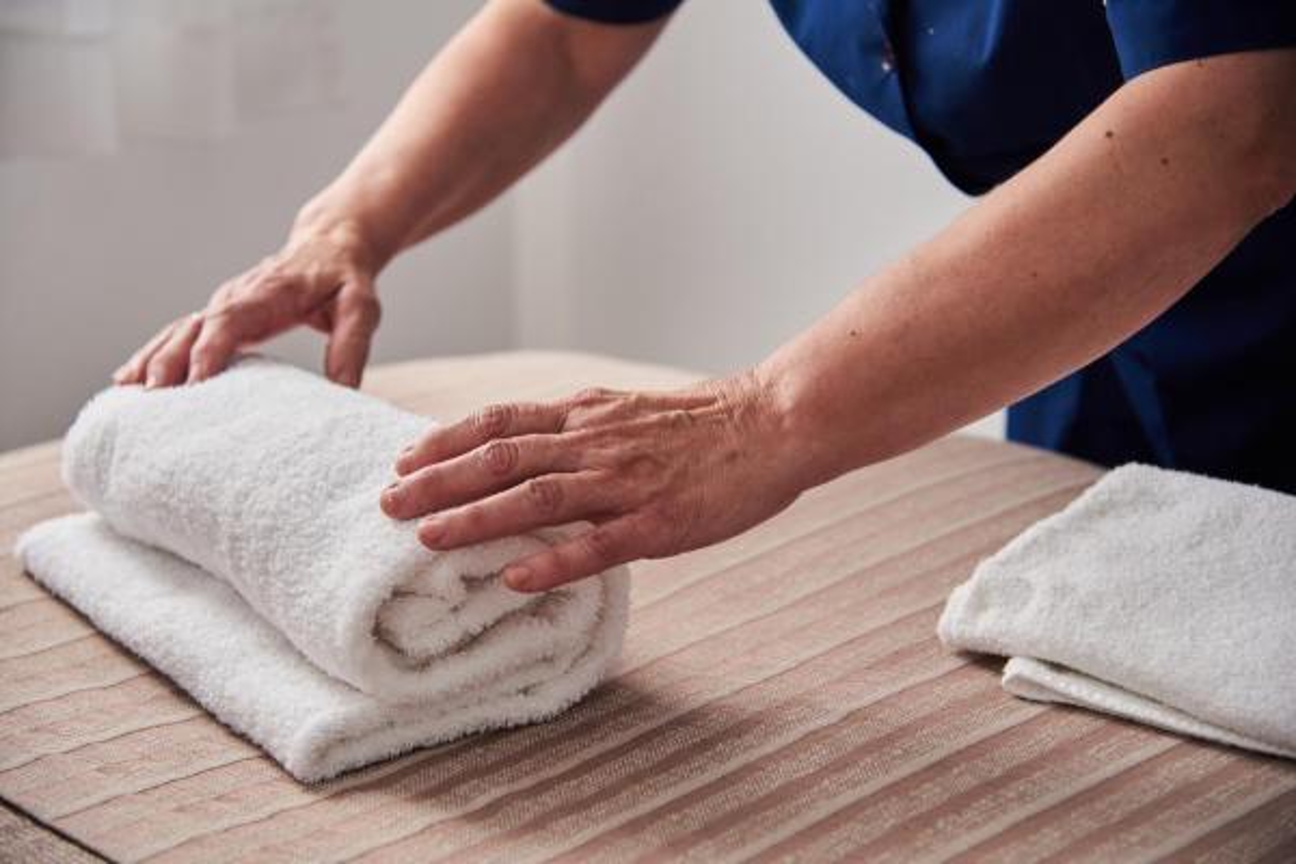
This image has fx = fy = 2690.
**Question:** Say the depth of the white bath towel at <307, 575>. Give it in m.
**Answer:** 1.25

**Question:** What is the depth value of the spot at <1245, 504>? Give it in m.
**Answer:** 1.35

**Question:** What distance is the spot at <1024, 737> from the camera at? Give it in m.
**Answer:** 1.27

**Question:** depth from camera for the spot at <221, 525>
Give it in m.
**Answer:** 1.30

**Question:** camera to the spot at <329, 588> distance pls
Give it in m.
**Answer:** 1.23

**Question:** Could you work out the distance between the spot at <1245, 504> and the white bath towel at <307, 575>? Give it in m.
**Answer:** 0.47

